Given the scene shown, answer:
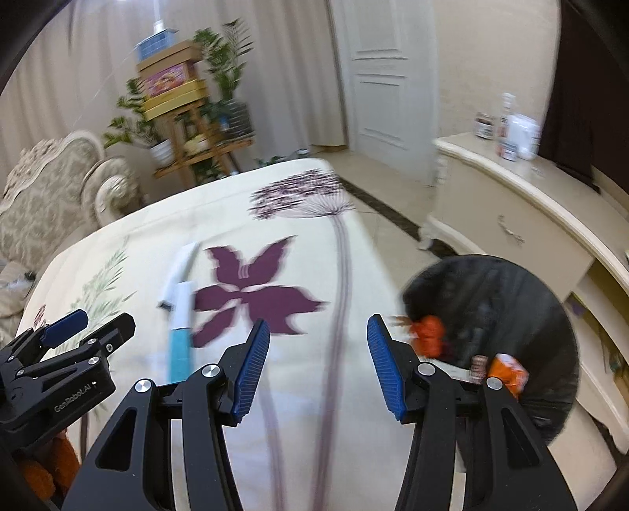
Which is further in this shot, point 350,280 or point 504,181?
point 504,181

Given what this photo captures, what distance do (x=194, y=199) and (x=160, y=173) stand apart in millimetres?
964

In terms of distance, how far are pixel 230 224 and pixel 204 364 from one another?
0.545ft

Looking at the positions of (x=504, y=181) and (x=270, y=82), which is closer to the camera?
(x=504, y=181)

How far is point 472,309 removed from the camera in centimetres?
27.8

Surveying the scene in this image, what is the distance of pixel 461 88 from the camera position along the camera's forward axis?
846 millimetres

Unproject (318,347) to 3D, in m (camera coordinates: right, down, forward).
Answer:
(0.001, 0.053, 0.148)

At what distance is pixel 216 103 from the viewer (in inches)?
34.87

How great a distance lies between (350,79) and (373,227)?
1.274 m

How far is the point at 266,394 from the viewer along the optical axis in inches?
5.13

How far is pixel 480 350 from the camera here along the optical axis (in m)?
0.247

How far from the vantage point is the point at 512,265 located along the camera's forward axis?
0.252 metres

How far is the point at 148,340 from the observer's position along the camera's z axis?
16.8 cm

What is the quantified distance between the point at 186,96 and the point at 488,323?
49.16 inches

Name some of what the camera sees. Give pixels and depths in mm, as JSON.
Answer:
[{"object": "bin", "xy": [510, 314], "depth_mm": 244}]

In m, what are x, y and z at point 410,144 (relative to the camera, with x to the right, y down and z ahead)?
(0.620, -0.801, 1.385)

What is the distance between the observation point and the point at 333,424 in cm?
11.3

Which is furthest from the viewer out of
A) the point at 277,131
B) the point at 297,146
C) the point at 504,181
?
the point at 297,146
